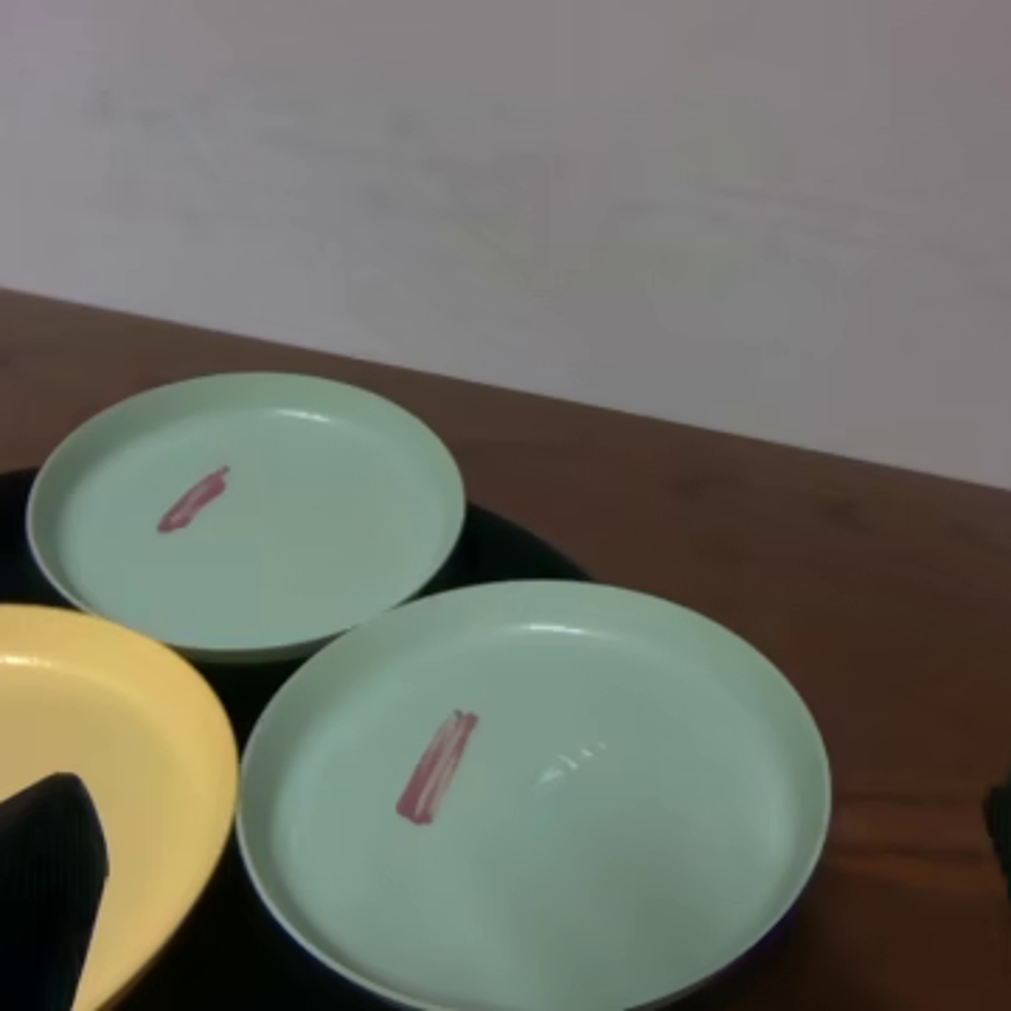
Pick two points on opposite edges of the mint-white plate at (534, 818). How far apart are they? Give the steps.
Real size ≈ 18.4 cm
Edges: (242, 796), (829, 796)
Size in pixels = 829 - 242 = 587 px
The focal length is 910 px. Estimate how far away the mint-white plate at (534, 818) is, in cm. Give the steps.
Distance from the camera = focal length · real size / size in pixels = 910 · 18.4 / 587 = 28.5 cm
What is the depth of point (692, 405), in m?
0.616
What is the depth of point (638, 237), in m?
0.571
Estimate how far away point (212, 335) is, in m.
0.640
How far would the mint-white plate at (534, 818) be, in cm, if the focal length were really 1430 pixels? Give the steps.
Distance from the camera = focal length · real size / size in pixels = 1430 · 18.4 / 587 = 44.8 cm
